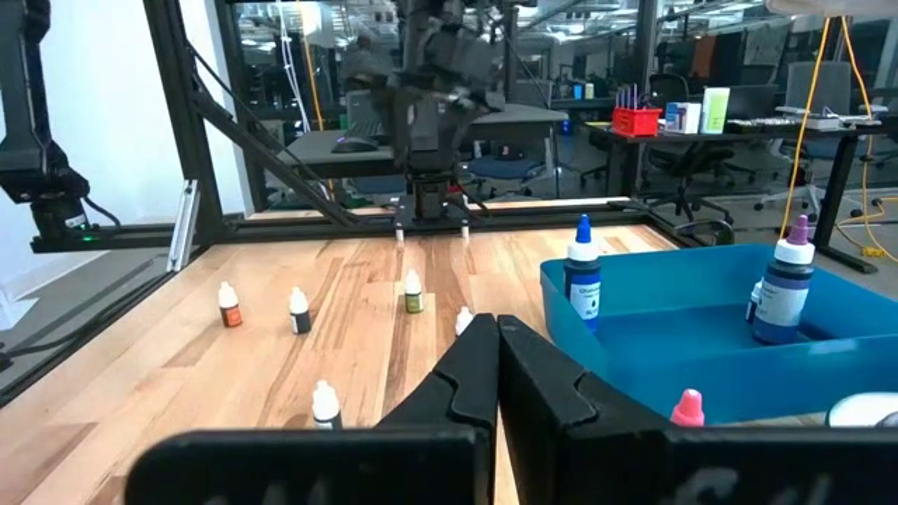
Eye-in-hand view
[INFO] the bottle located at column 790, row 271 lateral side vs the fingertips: right
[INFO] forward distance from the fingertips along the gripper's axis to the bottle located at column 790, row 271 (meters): 0.27
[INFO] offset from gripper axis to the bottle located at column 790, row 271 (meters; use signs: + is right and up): 0.29, -0.10
